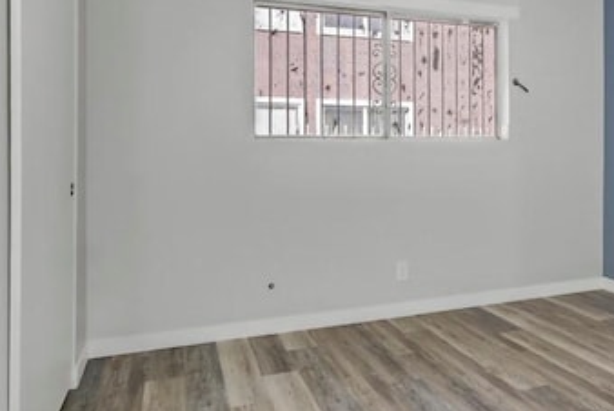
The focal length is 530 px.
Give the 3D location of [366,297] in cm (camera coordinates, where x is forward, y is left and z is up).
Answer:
(349, -41, -59)

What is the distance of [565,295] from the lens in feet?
12.5

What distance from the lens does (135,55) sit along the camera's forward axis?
302 centimetres

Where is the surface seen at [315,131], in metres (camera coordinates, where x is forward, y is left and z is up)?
(3.39, -0.07, 0.48)

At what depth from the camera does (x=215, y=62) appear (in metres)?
3.13

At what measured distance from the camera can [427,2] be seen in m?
3.39

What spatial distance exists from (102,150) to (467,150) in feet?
7.53

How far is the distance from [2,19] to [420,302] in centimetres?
280

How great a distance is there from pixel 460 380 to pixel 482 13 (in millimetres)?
2447

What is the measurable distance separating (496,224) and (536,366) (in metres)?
1.25

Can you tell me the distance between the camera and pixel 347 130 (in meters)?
3.45

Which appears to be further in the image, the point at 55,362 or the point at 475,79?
the point at 475,79

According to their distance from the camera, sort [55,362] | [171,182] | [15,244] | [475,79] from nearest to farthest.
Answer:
[15,244], [55,362], [171,182], [475,79]

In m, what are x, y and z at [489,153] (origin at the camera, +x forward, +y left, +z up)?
(3.63, -1.33, 0.37)

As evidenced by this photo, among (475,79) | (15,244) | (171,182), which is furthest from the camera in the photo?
(475,79)

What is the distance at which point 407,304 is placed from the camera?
140 inches

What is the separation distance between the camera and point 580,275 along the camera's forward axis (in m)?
3.91

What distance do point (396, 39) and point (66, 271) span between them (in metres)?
2.38

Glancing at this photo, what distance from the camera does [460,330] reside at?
10.6ft

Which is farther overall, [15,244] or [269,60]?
[269,60]

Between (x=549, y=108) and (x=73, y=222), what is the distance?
3190mm

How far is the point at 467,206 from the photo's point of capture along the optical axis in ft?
11.9

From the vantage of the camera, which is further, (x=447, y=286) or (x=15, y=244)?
(x=447, y=286)
